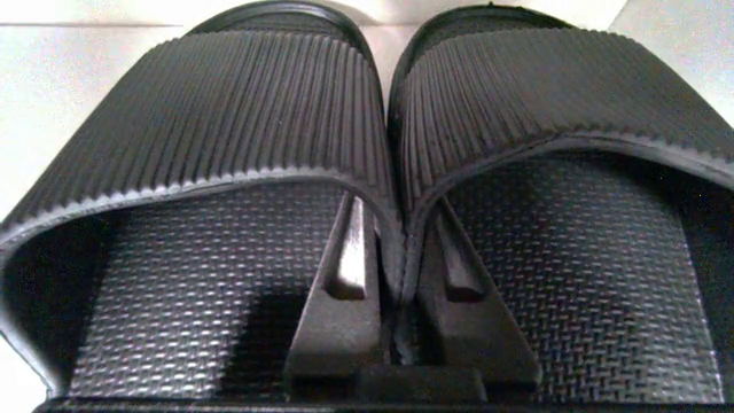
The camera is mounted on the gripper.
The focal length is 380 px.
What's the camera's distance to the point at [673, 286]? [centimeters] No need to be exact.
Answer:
The depth is 14 cm.
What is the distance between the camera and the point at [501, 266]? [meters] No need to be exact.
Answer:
Roughly 0.14 m.
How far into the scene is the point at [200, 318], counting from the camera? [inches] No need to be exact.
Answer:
5 in.
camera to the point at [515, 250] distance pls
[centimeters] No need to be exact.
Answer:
The camera is 14 cm from the point at [515, 250].
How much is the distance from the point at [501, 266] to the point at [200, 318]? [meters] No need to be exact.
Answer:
Straight line: 0.11 m.
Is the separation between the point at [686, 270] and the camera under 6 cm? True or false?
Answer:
False.
